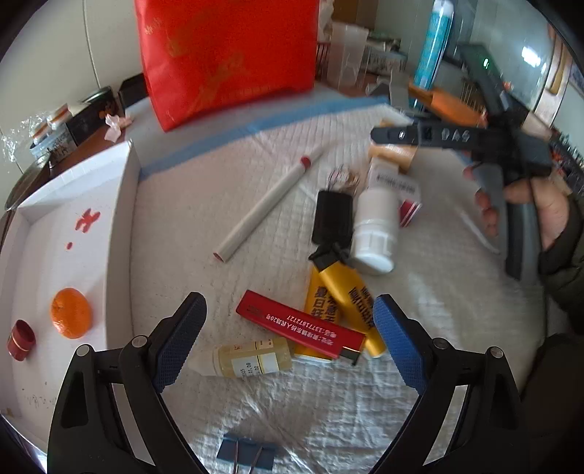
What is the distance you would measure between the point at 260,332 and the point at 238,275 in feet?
0.143

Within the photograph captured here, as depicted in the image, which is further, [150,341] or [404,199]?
[404,199]

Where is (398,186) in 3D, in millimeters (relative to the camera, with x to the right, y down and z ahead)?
(92, -44, 170)

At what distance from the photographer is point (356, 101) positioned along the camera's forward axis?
0.340m

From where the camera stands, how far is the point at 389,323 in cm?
8.7

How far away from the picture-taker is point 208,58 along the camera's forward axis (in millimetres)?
204

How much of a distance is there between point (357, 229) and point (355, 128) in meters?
0.205

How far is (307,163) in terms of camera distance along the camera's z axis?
0.708 ft

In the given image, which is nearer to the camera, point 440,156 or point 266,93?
point 440,156

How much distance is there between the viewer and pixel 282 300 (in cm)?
14.8

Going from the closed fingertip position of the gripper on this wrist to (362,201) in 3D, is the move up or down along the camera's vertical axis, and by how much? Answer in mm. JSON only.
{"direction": "up", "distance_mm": 63}

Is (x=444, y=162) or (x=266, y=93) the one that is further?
(x=266, y=93)

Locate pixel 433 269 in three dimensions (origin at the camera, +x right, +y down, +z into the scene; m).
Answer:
(0.124, 0.027, 0.164)

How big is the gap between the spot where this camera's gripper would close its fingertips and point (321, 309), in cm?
2.2

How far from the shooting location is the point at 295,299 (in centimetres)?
14.9

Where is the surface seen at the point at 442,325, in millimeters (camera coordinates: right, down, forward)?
(120, 68, 137)

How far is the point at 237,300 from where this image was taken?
14.6 cm

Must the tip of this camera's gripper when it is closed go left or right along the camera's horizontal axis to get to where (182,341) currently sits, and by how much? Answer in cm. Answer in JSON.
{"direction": "left", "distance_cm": 4.3}

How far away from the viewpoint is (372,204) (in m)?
0.155

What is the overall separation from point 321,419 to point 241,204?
0.177 meters

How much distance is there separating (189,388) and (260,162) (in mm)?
214

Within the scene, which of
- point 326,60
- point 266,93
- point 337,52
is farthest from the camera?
point 326,60

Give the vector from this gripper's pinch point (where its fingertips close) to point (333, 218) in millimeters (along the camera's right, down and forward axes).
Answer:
(33, -50, 34)

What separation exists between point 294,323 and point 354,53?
477 mm

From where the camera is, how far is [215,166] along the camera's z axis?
0.729ft

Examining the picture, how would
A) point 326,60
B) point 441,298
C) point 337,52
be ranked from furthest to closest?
point 326,60 > point 337,52 > point 441,298

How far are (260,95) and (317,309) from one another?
0.315 meters
